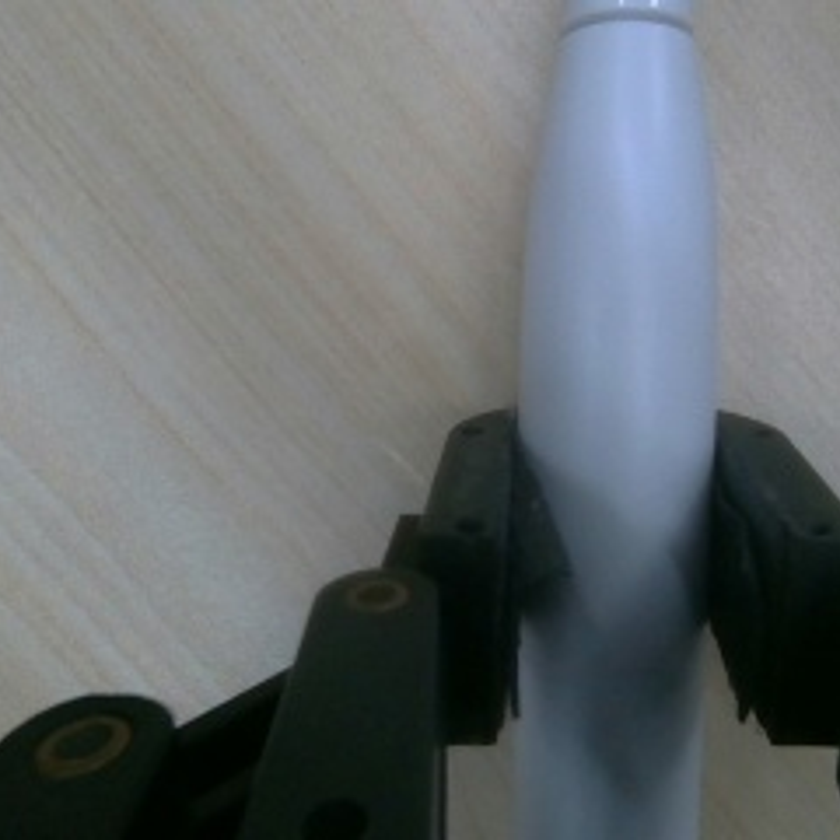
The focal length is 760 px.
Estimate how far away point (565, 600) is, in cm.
8.8
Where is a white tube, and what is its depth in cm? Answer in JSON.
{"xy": [617, 260], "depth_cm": 8.5}
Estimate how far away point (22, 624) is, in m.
0.14
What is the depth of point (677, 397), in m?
0.09
